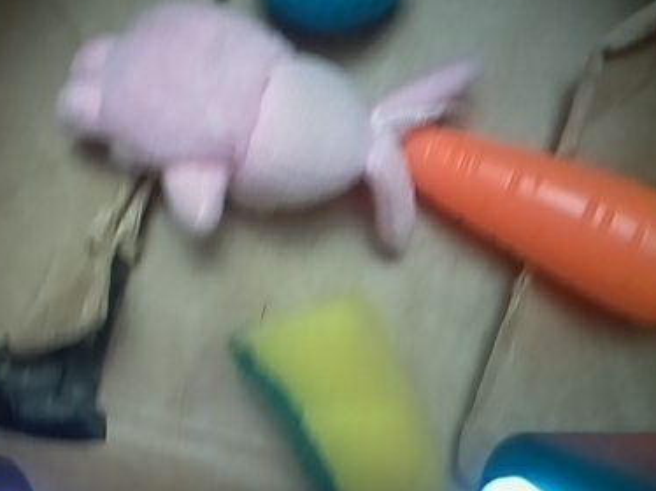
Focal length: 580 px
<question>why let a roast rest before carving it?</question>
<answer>Resting lets the juices settle back into the meat so less runs out when you cut it.</answer>
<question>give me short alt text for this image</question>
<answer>Blurry close-up of a pink stuffed toy, an orange plastic-looking carrot and a sponge on a tan surface.</answer>
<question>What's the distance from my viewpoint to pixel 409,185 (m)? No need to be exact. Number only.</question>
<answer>0.15</answer>
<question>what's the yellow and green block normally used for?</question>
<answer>It looks like a sponge, normally used for scrubbing dishes and wiping surfaces.</answer>
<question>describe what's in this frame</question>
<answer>A blurry view of a pink plush toy, an orange carrot-shaped object and a yellow and green sponge lying on what looks like brown cardboard.</answer>
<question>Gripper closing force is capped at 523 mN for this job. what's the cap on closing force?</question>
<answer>The closing force is capped at 523 mN.</answer>
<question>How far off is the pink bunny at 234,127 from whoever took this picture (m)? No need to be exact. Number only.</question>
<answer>0.12</answer>
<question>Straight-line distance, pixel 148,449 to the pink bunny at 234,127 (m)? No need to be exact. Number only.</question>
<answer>0.09</answer>
